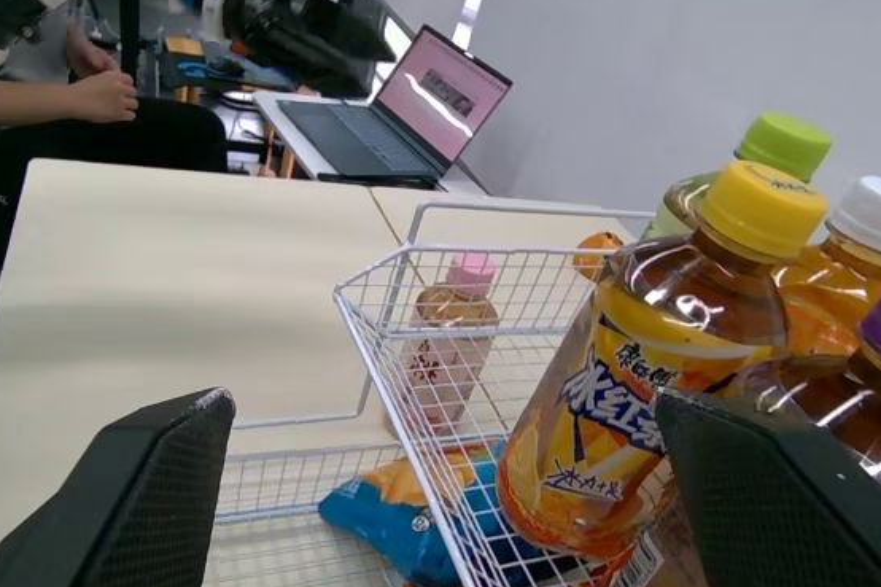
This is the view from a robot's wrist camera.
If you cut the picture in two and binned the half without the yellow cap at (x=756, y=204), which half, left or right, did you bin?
left

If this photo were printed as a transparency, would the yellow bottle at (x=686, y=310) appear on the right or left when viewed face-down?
left

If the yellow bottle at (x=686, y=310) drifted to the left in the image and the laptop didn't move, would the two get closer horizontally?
yes

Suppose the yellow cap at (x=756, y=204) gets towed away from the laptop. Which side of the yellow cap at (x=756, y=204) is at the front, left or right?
right

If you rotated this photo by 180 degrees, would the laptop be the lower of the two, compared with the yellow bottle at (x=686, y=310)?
yes

